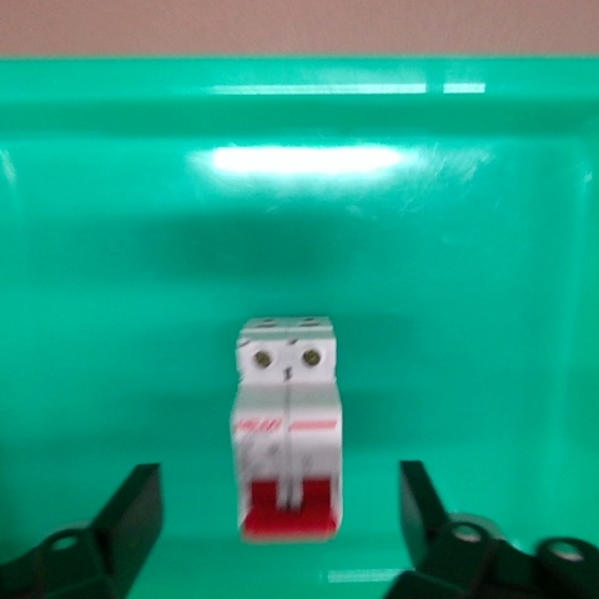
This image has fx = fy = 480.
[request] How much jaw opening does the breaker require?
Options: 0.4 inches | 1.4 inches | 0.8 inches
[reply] 1.4 inches
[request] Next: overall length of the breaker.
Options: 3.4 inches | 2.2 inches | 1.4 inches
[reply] 3.4 inches
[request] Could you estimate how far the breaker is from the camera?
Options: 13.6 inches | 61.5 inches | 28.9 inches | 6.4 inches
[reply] 6.4 inches
